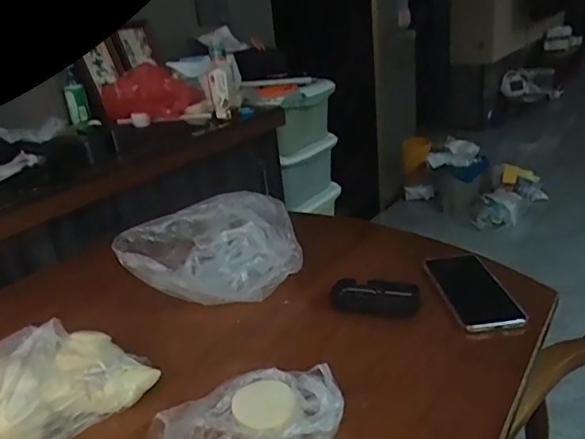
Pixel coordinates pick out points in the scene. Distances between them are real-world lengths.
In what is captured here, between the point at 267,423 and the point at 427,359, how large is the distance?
0.750 feet

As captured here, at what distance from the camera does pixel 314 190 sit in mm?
1715

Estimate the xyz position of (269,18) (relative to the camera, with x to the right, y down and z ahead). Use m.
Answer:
(-0.086, -0.737, 1.905)

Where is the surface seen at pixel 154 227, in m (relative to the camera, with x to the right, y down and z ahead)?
(-0.178, 0.011, 0.666)

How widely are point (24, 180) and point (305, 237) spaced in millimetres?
536

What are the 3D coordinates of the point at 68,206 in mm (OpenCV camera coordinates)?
(-428, -25, 991)

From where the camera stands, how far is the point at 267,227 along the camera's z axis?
738mm

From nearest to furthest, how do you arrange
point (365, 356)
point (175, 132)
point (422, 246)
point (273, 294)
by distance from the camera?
point (365, 356) < point (273, 294) < point (422, 246) < point (175, 132)

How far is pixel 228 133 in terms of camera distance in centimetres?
142.6

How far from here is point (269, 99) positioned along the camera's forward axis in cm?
159.2

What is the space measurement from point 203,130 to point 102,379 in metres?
0.932

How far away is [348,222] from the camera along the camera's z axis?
33.83 inches

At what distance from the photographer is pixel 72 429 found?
0.510 metres

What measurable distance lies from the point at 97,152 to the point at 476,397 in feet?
2.843

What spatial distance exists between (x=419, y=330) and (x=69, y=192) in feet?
2.344

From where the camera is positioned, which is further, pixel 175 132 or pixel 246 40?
pixel 246 40

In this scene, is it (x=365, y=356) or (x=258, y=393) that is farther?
(x=365, y=356)

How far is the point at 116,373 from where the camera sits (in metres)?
0.537

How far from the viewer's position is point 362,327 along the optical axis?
26.11 inches

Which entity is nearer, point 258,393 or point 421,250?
point 258,393

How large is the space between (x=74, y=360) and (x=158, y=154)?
0.833 metres

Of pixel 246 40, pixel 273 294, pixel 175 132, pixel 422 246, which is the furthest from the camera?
pixel 246 40

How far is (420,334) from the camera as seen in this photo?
2.085 feet
